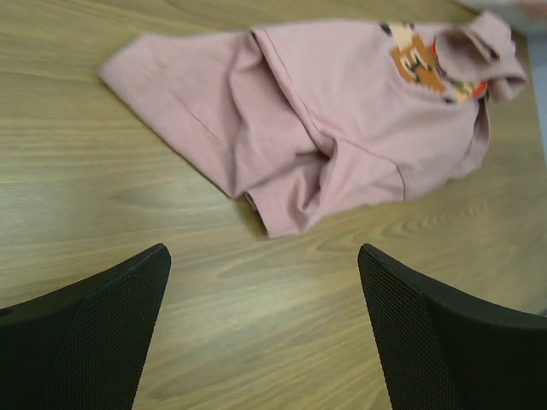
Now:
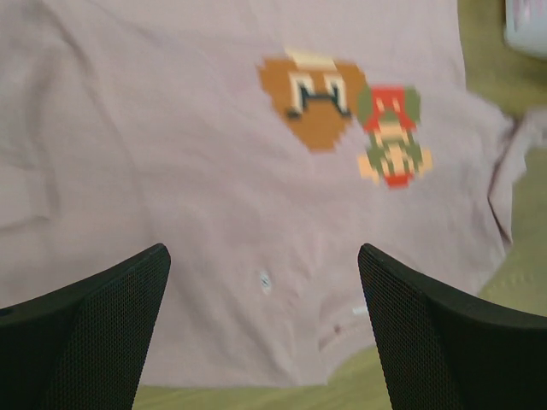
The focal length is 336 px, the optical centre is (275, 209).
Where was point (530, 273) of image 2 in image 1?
[484, 205]
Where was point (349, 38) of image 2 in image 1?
out of view
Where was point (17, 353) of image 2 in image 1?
on the gripper
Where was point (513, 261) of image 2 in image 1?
[469, 193]
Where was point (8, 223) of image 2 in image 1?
out of view
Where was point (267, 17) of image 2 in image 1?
out of view
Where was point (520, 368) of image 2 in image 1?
on the gripper
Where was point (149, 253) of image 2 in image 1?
on the gripper
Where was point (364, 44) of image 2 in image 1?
out of view
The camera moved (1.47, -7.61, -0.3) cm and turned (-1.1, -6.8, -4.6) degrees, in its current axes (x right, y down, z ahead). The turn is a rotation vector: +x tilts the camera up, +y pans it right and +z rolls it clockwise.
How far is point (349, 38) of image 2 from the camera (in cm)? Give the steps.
In image 1: out of view, so can't triangulate
Depth ≈ 32.5 cm
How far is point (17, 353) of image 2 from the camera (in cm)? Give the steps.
In image 1: it moves with the camera, so can't triangulate
Depth ≈ 6.3 cm
